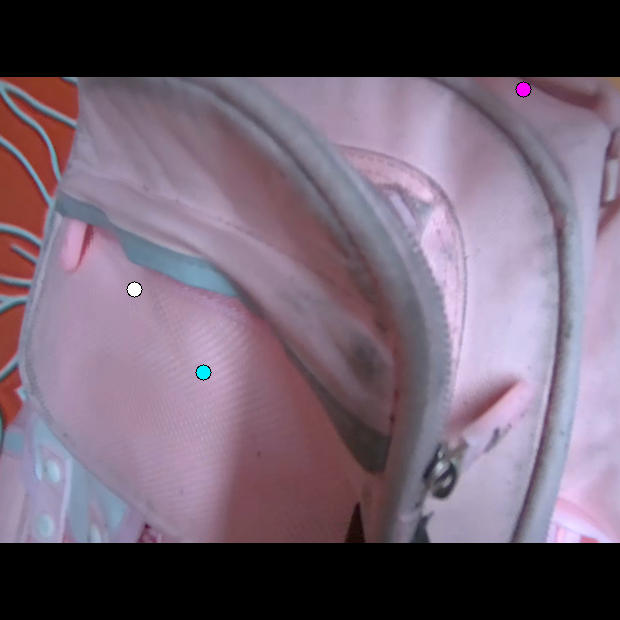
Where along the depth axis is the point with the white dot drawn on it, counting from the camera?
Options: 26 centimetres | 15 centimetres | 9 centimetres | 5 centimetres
15 centimetres
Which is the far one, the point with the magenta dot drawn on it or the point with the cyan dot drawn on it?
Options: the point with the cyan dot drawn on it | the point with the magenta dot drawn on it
the point with the cyan dot drawn on it
